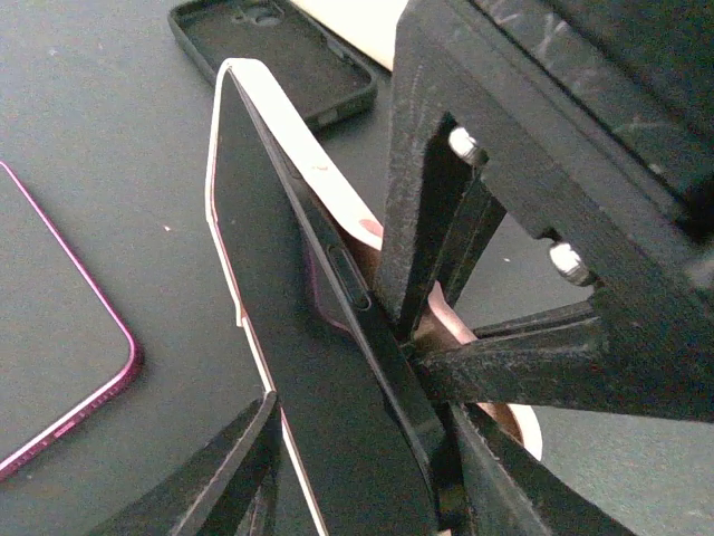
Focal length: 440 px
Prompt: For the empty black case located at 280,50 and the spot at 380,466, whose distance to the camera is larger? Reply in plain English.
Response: Of the two, the empty black case located at 280,50 and the spot at 380,466, the farther is the empty black case located at 280,50.

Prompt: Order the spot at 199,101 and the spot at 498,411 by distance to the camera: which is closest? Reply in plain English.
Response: Between the spot at 199,101 and the spot at 498,411, the one more in the foreground is the spot at 498,411.

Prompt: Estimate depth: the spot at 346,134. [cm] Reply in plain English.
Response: The distance from the camera to the spot at 346,134 is 23.1 centimetres.

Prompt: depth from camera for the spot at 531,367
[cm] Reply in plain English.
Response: The distance from the camera to the spot at 531,367 is 6.4 centimetres.

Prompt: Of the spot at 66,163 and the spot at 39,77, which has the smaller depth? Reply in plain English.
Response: Between the spot at 66,163 and the spot at 39,77, the one closer to the camera is the spot at 66,163.

